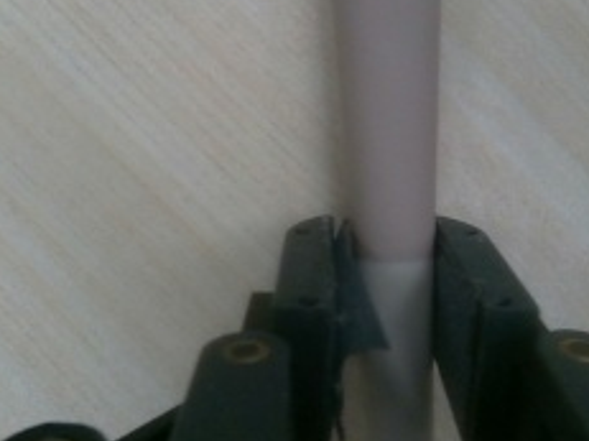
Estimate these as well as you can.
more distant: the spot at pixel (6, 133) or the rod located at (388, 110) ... The spot at pixel (6, 133).
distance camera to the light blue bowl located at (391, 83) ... Not in the image.
